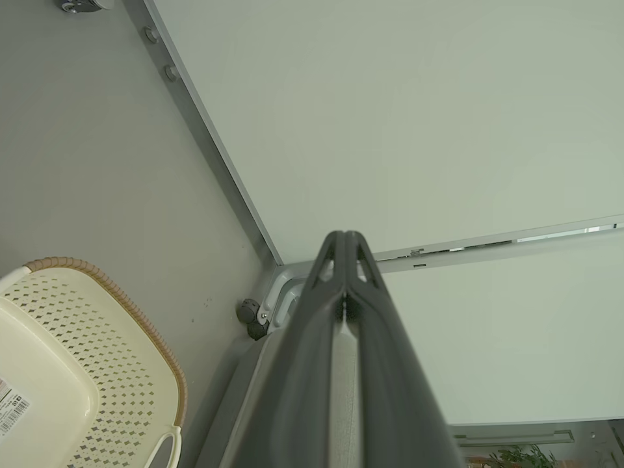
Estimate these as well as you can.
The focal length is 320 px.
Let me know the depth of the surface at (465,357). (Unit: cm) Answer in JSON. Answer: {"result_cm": 108.3}
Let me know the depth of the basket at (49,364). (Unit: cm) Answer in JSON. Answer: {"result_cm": 44.6}
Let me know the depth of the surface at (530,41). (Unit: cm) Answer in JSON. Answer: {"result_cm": 54.1}
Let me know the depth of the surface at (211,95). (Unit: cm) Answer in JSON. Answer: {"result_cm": 72.1}
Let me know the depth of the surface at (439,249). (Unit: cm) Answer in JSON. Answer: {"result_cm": 85.5}
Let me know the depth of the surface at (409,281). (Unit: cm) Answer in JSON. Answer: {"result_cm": 92.9}
